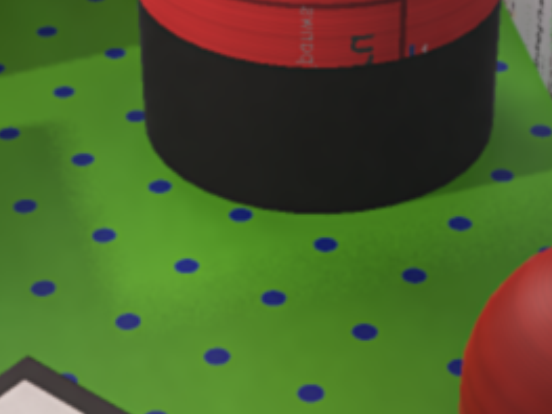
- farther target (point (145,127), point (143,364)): point (145,127)
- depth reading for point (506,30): 489 mm
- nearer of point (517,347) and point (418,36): point (517,347)
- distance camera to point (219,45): 401 mm
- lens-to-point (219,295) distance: 396 mm
